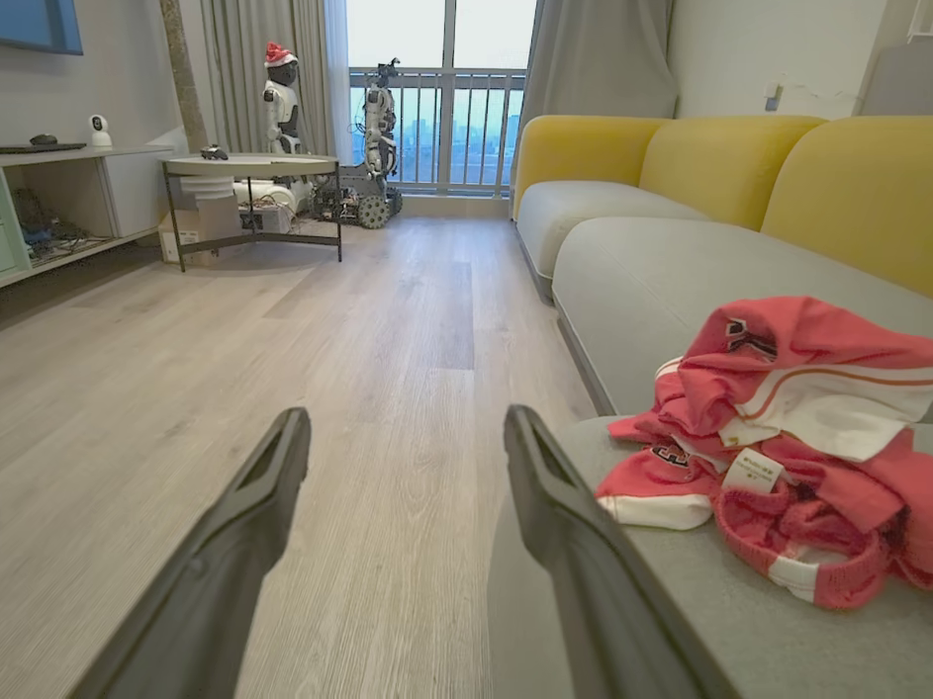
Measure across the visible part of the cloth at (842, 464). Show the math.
Real span ≈ 17.0 cm
Opposite edges: (797, 595), (889, 331)
Apparent span = √((889 − 797)² + (595 − 331)²) = 280 px
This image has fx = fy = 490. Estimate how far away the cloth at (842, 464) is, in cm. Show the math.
Depth = focal length × real span ÷ apparent span = 490 × 17.0 ÷ 280 = 29.8 cm
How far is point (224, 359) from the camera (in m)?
1.42
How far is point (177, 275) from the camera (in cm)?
218.5
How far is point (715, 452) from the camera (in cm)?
33.9
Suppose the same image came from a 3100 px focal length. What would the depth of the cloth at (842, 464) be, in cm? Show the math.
Depth = focal length × real span ÷ apparent span = 3100 × 17.0 ÷ 280 = 188.2 cm
